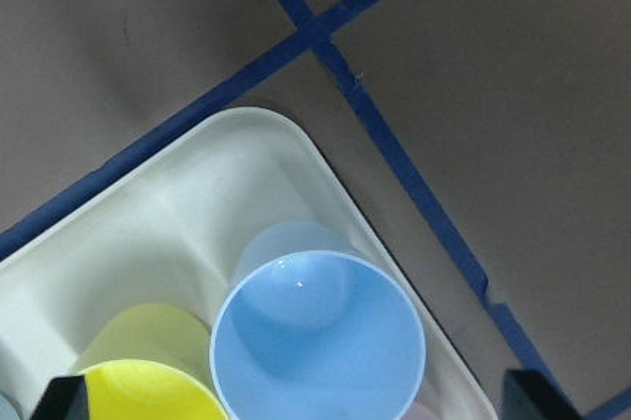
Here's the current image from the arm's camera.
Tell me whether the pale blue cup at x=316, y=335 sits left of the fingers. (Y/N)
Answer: N
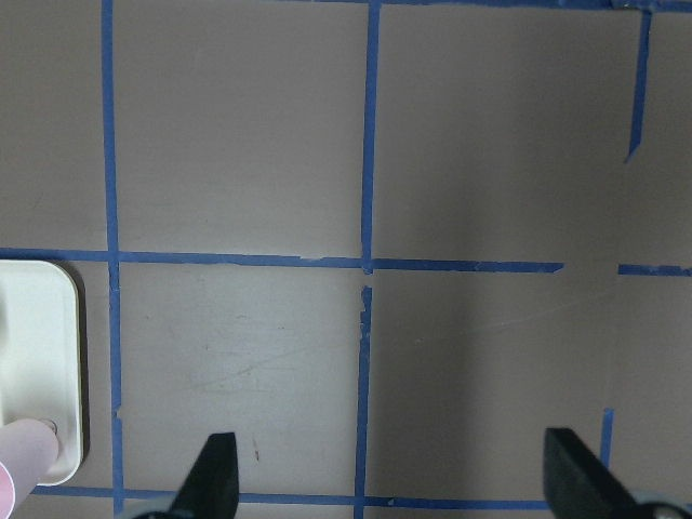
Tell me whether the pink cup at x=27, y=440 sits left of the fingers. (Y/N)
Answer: Y
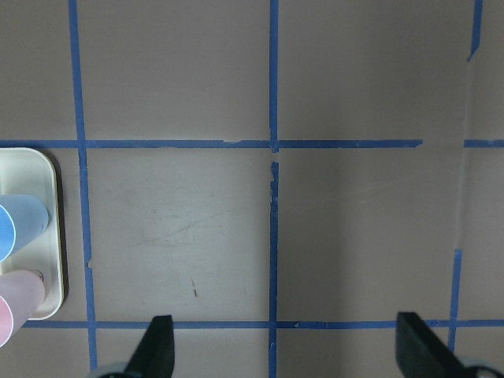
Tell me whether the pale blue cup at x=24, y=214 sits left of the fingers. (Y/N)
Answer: Y
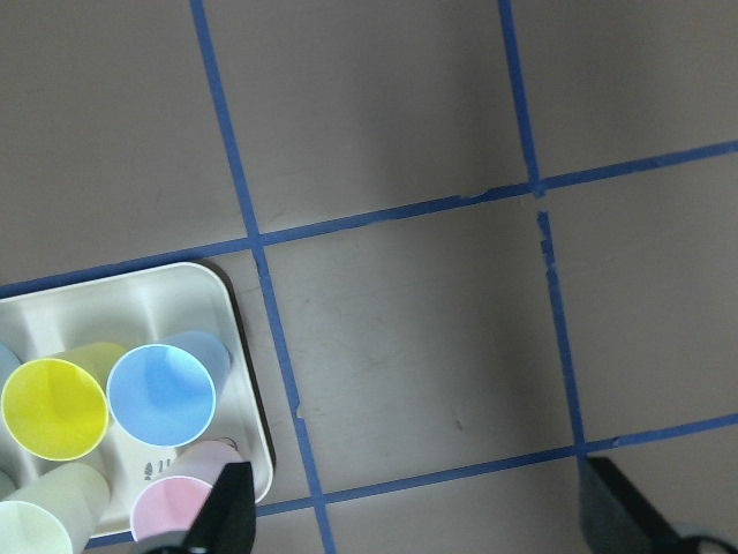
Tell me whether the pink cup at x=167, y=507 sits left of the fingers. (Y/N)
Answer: Y
